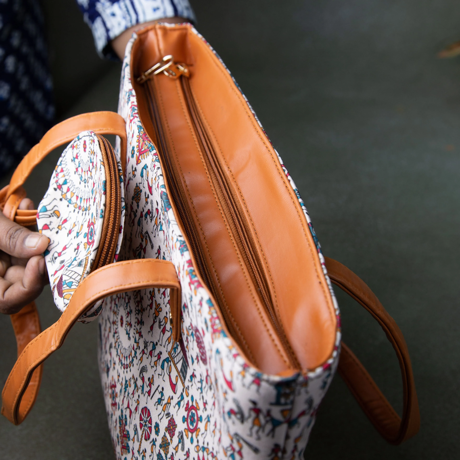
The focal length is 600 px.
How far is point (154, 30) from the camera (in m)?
0.49
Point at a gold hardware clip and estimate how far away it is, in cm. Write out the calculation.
Pixel: (165, 69)
Edge pixels: (137, 78), (186, 66)
Span in pixels = √((186 - 137)² + (78 - 66)²) = 50 px
Physical span ≈ 4.0 cm
Distance from the camera = focal length · physical span / span in pixels = 600 · 4.0 / 50 = 48.0 cm
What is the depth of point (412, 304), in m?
0.66
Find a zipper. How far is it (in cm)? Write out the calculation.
Pixel: (222, 198)
Edge pixels: (156, 64), (298, 368)
Span in pixels = √((298 - 156)² + (368 - 64)²) = 336 px
Physical span ≈ 22.1 cm
Distance from the camera = focal length · physical span / span in pixels = 600 · 22.1 / 336 = 39.5 cm
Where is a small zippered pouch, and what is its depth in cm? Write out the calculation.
Pixel: (82, 215)
Edge pixels: (79, 320), (93, 132)
Span in pixels = √((93 - 79)² + (320 - 132)²) = 189 px
Physical span ≈ 12.4 cm
Distance from the camera = focal length · physical span / span in pixels = 600 · 12.4 / 189 = 39.4 cm
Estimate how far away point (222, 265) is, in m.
0.37
